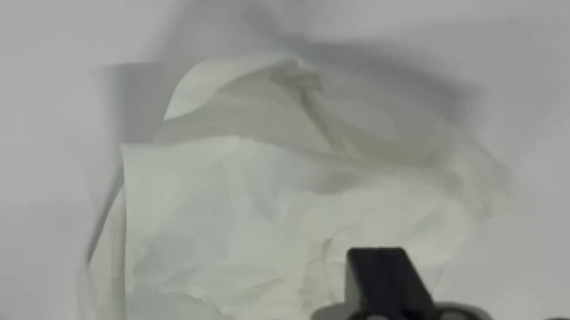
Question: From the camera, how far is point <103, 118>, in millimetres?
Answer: ~209 millimetres

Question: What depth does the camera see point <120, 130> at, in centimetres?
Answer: ~21 centimetres

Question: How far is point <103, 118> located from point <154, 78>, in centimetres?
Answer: ~2 centimetres

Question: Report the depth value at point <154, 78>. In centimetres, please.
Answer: ~21 centimetres

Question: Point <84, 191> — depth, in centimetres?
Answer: ~22 centimetres

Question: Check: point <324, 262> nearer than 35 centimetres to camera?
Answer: yes

